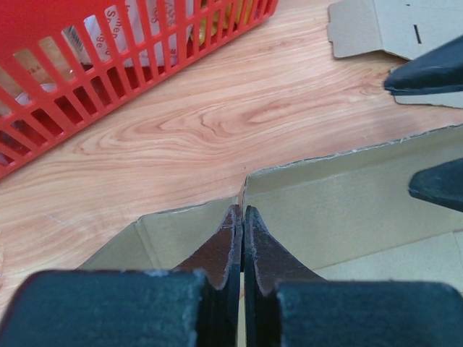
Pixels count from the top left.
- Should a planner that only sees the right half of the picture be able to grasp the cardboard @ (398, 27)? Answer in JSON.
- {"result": "yes"}
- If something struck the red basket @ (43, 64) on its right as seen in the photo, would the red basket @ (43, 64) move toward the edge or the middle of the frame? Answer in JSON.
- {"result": "the edge"}
